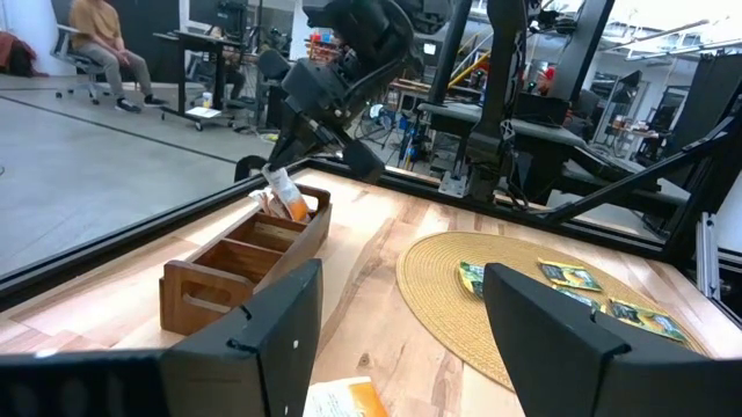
the wooden tray seen at x=204, y=297 offset from fingertips (cm; count right and up and forward as positive): [-17, -14, 21]
